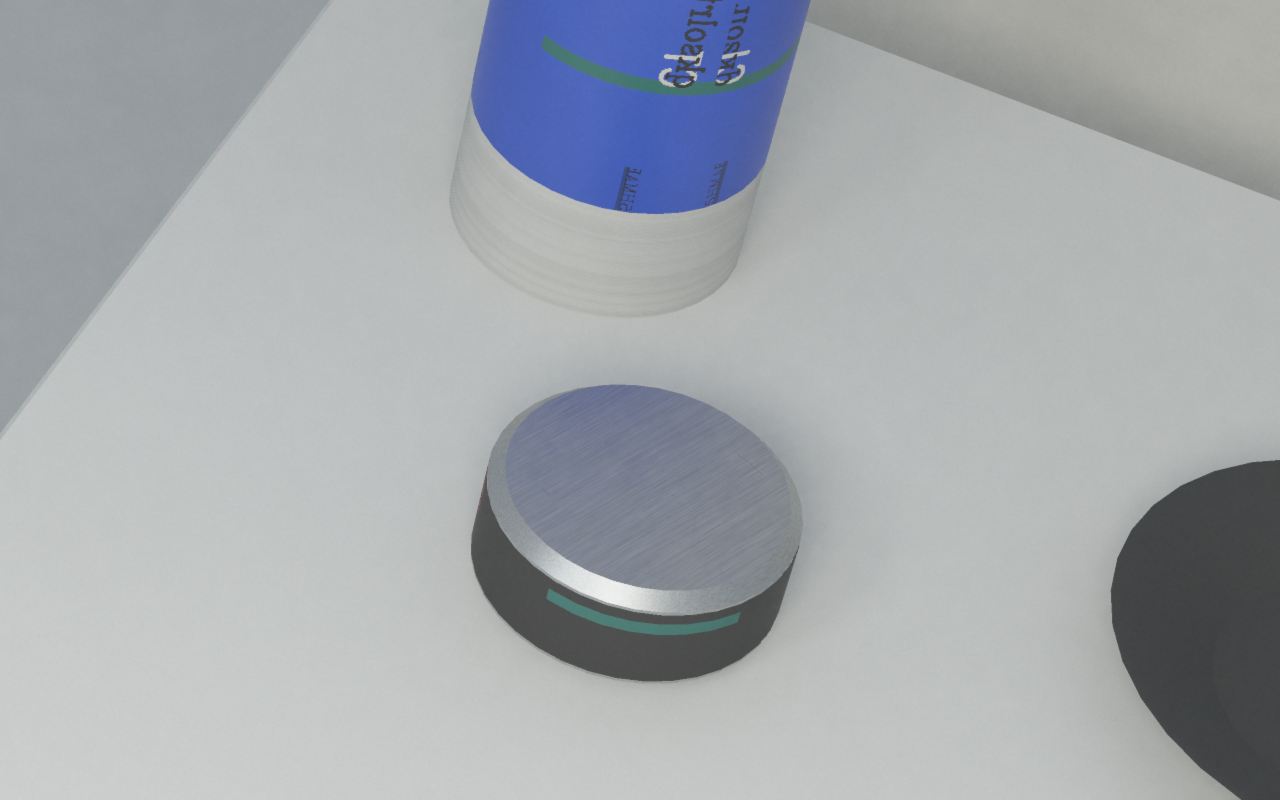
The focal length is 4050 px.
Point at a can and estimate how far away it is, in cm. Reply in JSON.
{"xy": [635, 533], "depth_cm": 105.2}
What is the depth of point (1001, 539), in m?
1.129
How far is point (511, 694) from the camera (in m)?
1.050
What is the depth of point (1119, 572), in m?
1.098
